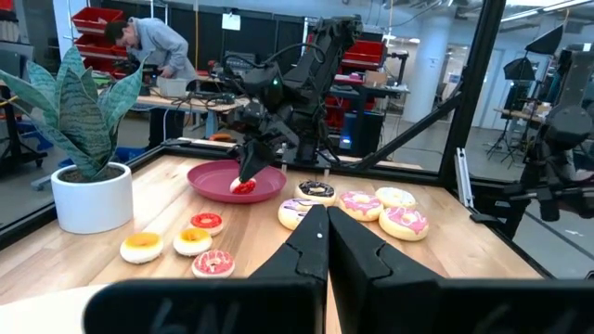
**Question:** The donut seen at (403, 222) width (cm)?
**Answer:** 7.6

